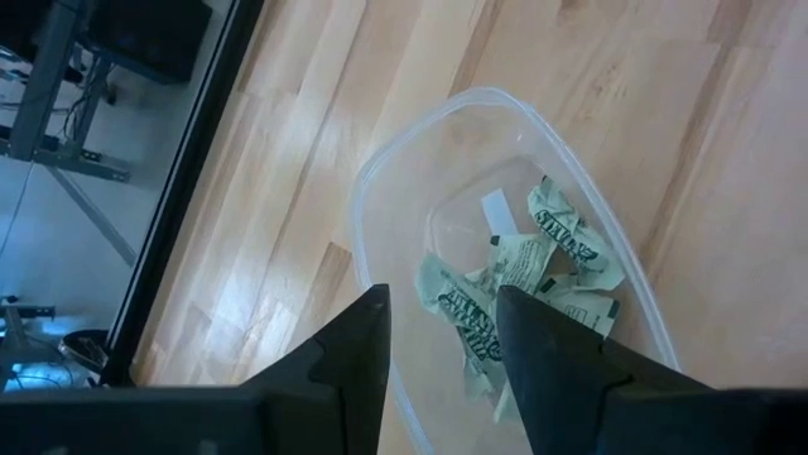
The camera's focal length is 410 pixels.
The distance separating the small bin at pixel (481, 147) from the fingertips is 11.8 cm.
The distance separating the green-and-white packet at pixel (557, 216) from the fingertips is 7.6 cm.
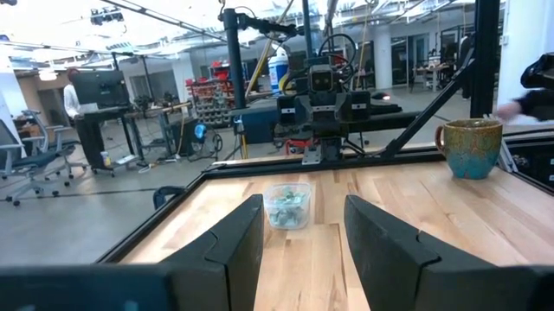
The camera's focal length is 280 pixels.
The distance separating the small bin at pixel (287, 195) from the fingertips is 36.9 cm.
